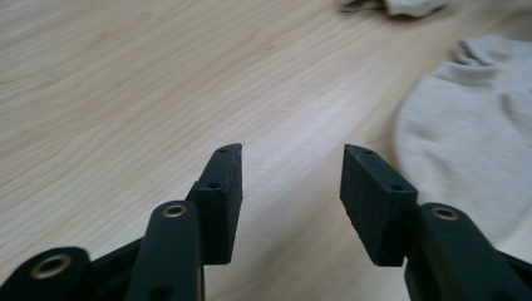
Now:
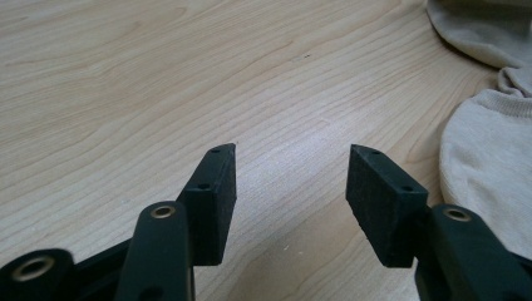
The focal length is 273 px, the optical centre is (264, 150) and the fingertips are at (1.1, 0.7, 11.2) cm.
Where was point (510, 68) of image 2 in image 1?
[466, 38]
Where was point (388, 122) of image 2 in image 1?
[350, 105]
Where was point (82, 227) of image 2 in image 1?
[61, 236]
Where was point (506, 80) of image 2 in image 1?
[463, 51]
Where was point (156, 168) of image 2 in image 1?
[127, 173]
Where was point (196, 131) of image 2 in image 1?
[164, 133]
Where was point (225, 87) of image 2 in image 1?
[190, 87]
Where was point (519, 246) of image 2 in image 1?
[472, 212]
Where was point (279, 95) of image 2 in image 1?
[243, 90]
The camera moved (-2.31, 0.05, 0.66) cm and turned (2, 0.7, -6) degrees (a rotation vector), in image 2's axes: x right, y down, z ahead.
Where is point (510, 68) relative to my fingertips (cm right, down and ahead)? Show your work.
In image 1: (466, 38)
Lens distortion: small
Without the rotation = (466, 38) rotated by (-2, -0.7, 6) degrees = (468, 71)
Disparity in x = 468 − 510 = -42 px
Pixels from centre = 468 − 264 = 204 px
Depth = (focal length × move right − pixels from centre × move ahead) ÷ disparity = (273 × (-2.31) − 204 × 0.66) ÷ (-42) = (-630.63 − 134.64) ÷ (-42) = -765.27 ÷ (-42) = 18.2 cm
Right of the camera ≈ 16.6 cm
Down from the camera ≈ -5.5 cm
Offset = (right, down, depth) − fingertips = (16.6, -5.5, 18.2) − (1.1, 0.7, 11.2) = (15.5, -6.2, 7.0) cm
Between the fingers? no
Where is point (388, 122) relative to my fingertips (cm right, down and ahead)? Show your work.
In image 1: (350, 105)
Lens distortion: small
Without the rotation = (350, 105) rotated by (-2, -0.7, 6) degrees = (350, 124)
Disparity in x = 350 − 388 = -38 px
Pixels from centre = 350 − 264 = 86 px
Depth = (focal length × move right − pixels from centre × move ahead) ÷ disparity = (273 × (-2.31) − 86 × 0.66) ÷ (-38) = (-630.63 − 56.76) ÷ (-38) = -687.39 ÷ (-38) = 18.1 cm
Right of the camera = (x − centre x) × depth ÷ focal length = (388 − 264) × 18.1 ÷ 273 = 8.2 cm
Down from the camera = (y − centre y) × depth ÷ focal length = (122 − 150) × 18.1 ÷ 273 = -1.9 cm
Offset = (right, down, depth) − fingertips = (8.2, -1.9, 18.1) − (1.1, 0.7, 11.2) = (7.1, -2.6, 6.9) cm
Between the fingers? no
